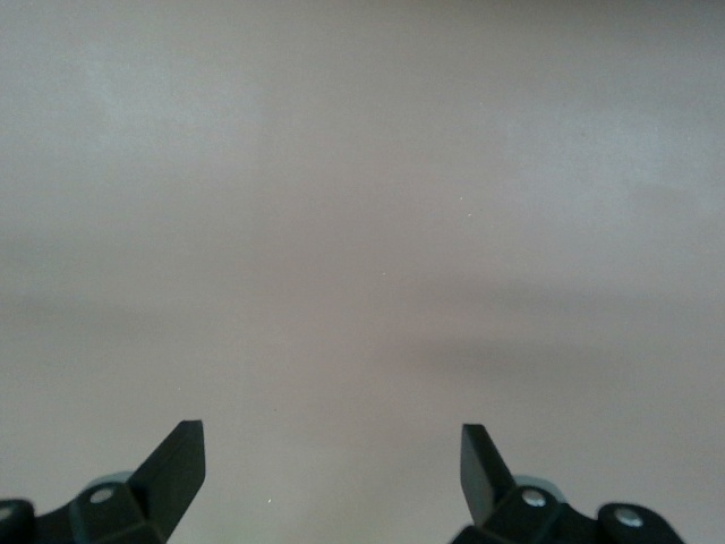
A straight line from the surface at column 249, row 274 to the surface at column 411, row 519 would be 0.424 m long.
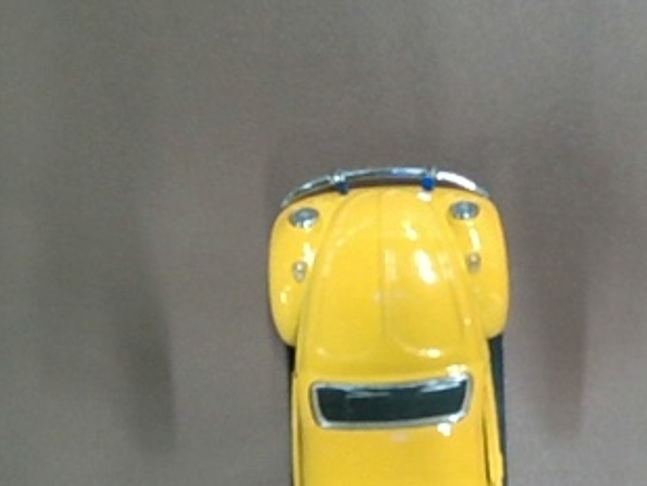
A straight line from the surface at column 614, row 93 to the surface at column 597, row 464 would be 0.083 m long.
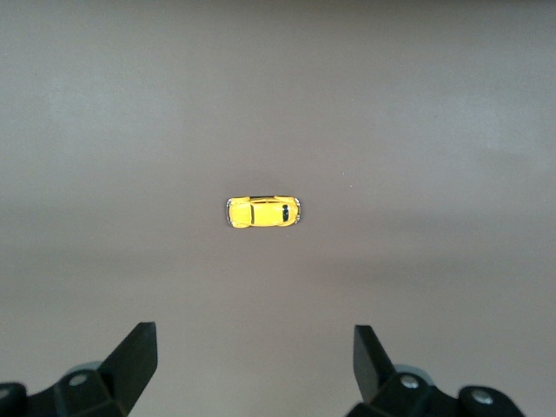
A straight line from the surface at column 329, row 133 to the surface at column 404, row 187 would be 0.147 m long.
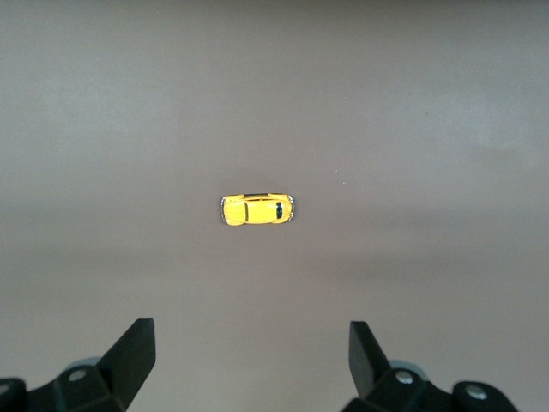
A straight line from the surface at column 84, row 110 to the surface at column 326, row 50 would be 0.374 m long.
